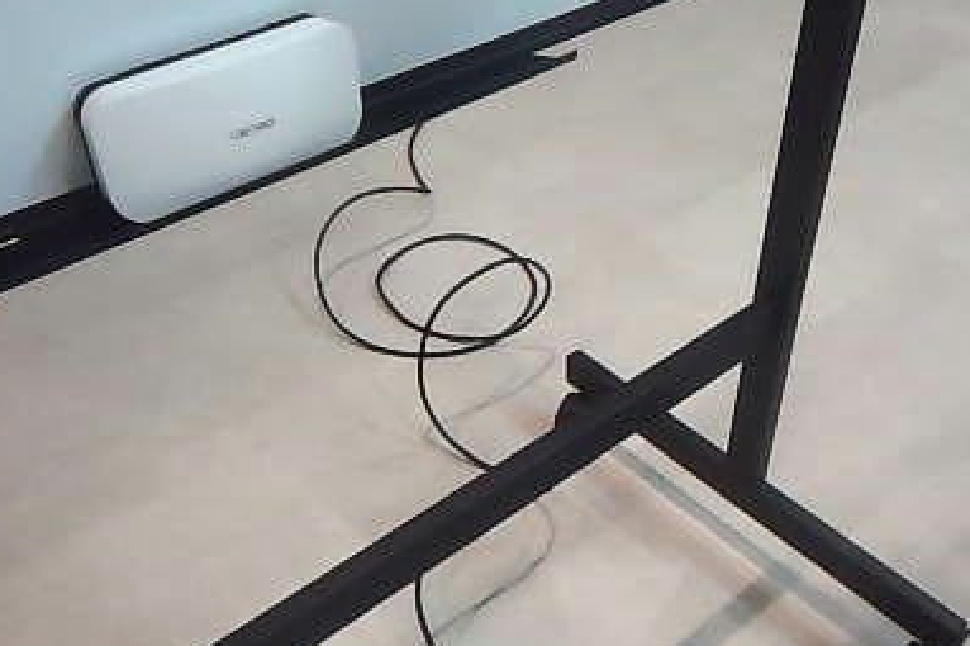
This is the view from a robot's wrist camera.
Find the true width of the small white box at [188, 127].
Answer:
59 mm
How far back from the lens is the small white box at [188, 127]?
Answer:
495 mm
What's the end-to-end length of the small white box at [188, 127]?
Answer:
130 mm
